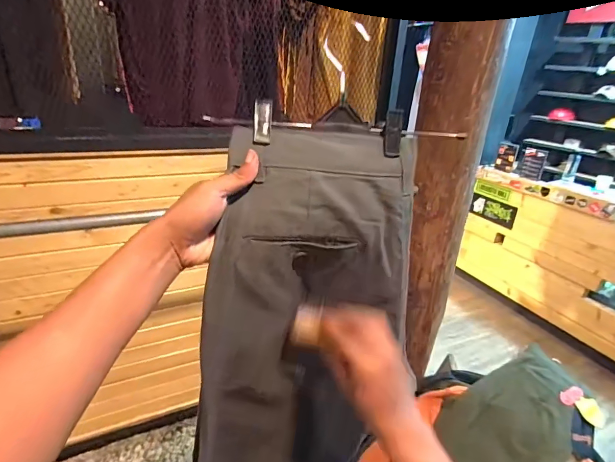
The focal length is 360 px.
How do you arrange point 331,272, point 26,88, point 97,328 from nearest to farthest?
point 97,328 → point 331,272 → point 26,88

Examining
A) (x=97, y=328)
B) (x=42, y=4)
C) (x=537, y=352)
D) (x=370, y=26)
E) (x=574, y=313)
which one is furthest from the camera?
(x=574, y=313)

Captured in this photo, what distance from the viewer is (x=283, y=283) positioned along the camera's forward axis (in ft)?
1.370

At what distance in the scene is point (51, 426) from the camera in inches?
10.98

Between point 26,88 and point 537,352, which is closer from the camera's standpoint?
point 26,88

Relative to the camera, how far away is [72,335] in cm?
28.9

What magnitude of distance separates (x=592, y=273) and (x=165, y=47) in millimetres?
2600

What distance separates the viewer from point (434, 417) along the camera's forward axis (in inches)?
43.54

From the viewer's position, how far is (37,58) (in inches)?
39.49

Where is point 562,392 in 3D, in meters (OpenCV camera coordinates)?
(0.716, 0.454, 1.024)

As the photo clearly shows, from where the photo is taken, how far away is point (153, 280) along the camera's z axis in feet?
1.125

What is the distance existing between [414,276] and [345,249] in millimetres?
834

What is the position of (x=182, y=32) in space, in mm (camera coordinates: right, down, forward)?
(-365, -578, 1060)

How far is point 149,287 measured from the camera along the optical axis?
1.115 ft

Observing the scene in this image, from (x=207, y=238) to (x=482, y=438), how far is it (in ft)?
3.440

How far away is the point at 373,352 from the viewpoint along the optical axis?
1.344ft

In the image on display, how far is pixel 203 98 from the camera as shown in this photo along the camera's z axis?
115.3 centimetres

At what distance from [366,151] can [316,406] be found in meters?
0.393

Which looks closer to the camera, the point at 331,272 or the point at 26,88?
the point at 331,272

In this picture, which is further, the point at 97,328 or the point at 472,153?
the point at 472,153

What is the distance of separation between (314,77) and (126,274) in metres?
1.211

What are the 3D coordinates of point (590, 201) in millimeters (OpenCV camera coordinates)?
(1650, -171, 2122)

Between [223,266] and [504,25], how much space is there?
94.9 cm
